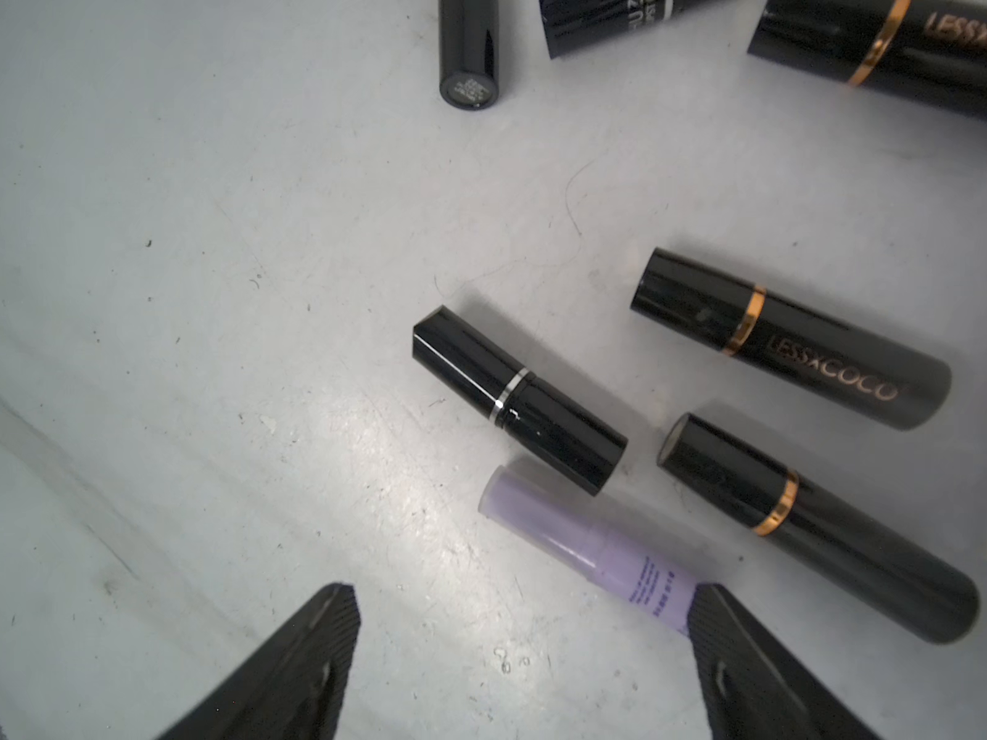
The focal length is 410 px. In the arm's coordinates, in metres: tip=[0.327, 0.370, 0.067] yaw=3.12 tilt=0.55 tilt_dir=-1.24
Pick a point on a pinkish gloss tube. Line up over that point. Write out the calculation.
Pinkish gloss tube: pixel (619, 563)
Where the gripper would land: (547, 549)
Error right in the image ≈ 0.022 m
Error up in the image ≈ -0.002 m
Image right, in the arm's axes = (cos(yaw), sin(yaw)) = (cos(3.12), sin(3.12)) = (-1.000, 0.022)
Image up, in the arm's axes = (-sin(yaw), cos(yaw)) = (-0.022, -1.000)
Move = error right × image right + error up × image up = 0.022 × (-1.000, 0.022) + (-0.002) × (-0.022, -1.000) = (-0.022, 0.002) m
Goal = tip + move = (0.327, 0.370) + (-0.022, 0.002) = (0.305, 0.372) m
Distance to move = √((-0.022)² + 0.002²) = 0.022 m
Already lined up (within 0.02 m)? 0.022 ≥ 0.02, so no
